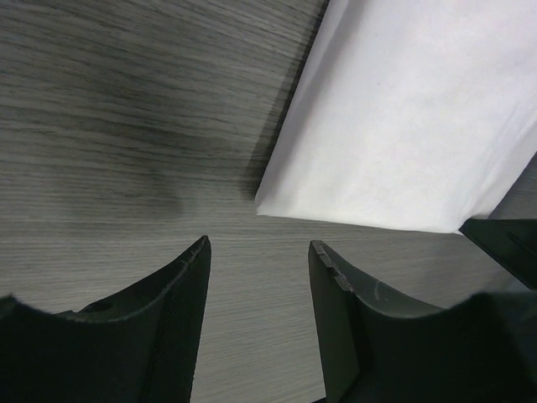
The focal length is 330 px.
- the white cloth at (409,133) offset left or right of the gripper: 3 inches to the right.
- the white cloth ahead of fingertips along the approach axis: 3 inches.
